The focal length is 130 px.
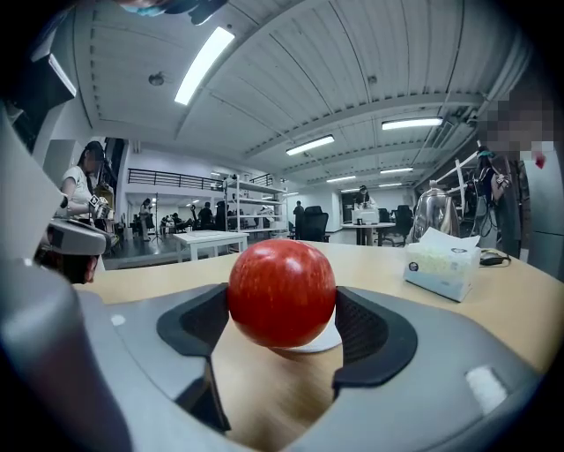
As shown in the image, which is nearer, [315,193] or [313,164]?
[313,164]

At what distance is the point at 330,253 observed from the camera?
50.0 cm

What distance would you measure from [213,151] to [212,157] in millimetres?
291

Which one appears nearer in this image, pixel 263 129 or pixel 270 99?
pixel 270 99

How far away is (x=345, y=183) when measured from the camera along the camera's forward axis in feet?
15.918

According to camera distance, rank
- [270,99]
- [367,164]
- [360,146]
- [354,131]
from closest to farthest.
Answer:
[270,99], [354,131], [360,146], [367,164]

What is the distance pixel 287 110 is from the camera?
6.725 ft

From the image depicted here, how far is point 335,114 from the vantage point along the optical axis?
6.655ft

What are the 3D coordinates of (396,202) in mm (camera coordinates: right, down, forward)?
(4459, -740, 4260)

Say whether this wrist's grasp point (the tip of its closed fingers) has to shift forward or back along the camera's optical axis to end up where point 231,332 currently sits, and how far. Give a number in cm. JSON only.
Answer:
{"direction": "forward", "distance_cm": 3.2}

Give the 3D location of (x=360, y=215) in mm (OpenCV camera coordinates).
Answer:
(1321, -95, 2052)

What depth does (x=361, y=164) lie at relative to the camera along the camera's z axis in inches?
167.46

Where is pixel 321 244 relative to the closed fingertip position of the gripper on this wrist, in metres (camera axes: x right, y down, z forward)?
(0.210, 0.066, 0.572)

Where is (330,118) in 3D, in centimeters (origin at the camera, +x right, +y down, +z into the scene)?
(91.4, -197.8, 210.5)

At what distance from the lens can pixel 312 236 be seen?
7.407ft

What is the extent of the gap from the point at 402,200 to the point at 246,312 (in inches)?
246.13

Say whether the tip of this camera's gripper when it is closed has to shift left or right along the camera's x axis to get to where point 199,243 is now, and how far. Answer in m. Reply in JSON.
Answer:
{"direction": "left", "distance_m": 0.643}

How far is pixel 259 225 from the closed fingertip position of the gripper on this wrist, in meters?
4.246

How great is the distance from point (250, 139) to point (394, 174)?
5.240 metres

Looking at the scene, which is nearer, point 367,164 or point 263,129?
point 263,129

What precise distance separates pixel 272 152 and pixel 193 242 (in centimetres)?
354.5

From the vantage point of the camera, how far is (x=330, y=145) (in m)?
3.281

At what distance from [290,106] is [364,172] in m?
4.032

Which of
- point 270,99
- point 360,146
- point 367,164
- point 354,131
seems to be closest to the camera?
point 270,99

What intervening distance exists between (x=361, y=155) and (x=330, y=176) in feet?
5.284

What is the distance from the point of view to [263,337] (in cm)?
6.3

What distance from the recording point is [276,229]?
402.4 cm
